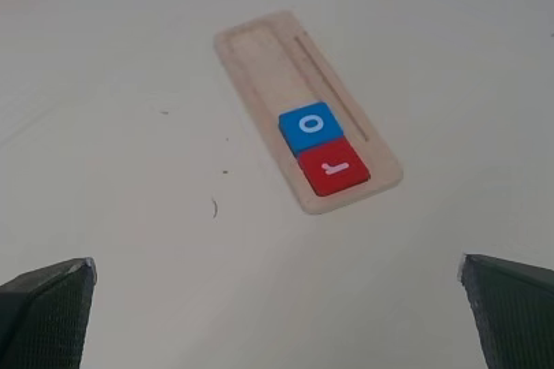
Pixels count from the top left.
- Which would take more wrapping paper to cover completely, the wooden tray at (278, 69) or the blue block at (311, 126)? Format: JSON
- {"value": "the wooden tray"}
- Is the arm less likely to bump nearby things while moving the wooden tray at (278, 69) than while moving the blue block at (311, 126)? Format: JSON
- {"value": "no"}
